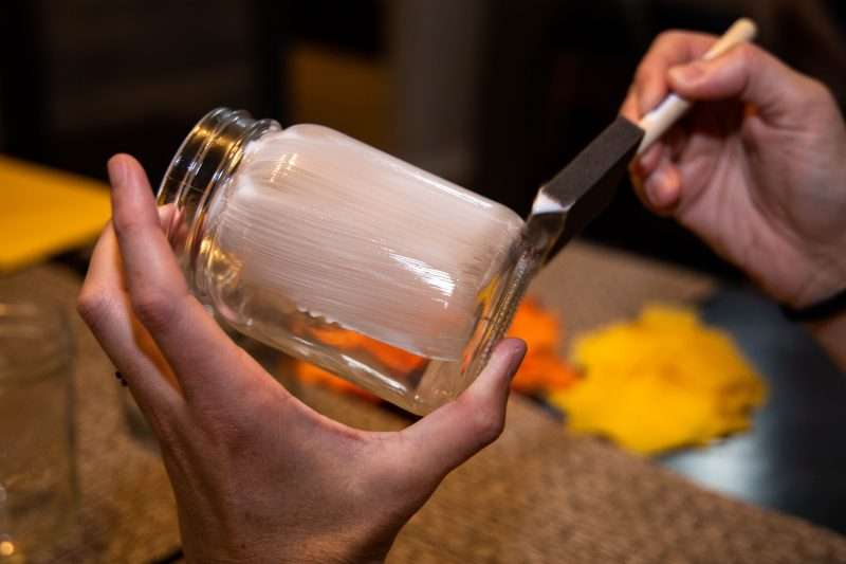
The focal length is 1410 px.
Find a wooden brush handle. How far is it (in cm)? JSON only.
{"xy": [682, 105], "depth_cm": 57.8}
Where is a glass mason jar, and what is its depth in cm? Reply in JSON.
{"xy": [345, 254], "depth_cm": 44.7}
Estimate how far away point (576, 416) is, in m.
0.63
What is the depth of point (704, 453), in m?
0.62
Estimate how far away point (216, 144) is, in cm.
46.6
